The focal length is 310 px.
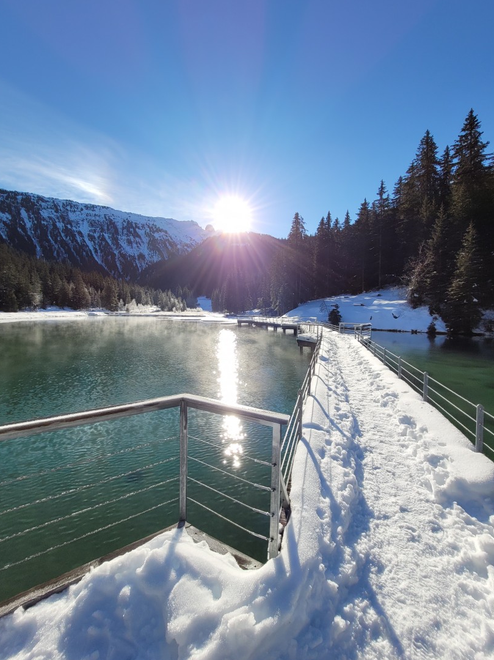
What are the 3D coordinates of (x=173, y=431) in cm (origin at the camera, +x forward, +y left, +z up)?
(1231, 284, -392)

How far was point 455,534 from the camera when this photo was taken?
4.36m

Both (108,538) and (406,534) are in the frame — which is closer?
(406,534)

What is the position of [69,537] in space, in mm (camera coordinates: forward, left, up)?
(7194, 3928, -4600)

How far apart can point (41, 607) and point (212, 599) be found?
1351 mm

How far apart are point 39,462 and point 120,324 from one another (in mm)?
60492

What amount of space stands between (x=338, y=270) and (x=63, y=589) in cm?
6805

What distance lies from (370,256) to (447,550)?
209ft

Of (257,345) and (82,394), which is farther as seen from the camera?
(257,345)

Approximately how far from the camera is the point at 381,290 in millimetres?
58293

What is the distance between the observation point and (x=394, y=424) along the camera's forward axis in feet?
28.1

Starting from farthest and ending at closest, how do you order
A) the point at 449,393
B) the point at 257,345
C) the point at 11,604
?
the point at 257,345 > the point at 449,393 > the point at 11,604

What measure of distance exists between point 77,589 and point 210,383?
53.6ft

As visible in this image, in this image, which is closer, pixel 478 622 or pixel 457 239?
pixel 478 622

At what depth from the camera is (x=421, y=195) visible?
54.1m

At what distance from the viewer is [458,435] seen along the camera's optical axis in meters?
7.02

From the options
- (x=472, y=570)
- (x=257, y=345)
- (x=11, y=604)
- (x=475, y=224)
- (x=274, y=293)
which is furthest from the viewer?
(x=274, y=293)

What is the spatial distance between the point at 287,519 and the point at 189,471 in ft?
20.9

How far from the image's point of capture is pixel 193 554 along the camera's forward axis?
3021 mm

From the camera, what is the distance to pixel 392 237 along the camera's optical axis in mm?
59802

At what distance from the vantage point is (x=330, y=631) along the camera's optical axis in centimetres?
280

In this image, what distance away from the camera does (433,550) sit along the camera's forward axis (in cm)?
408

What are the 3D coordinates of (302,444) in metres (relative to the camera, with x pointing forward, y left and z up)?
(6.42, -1.15, -2.35)
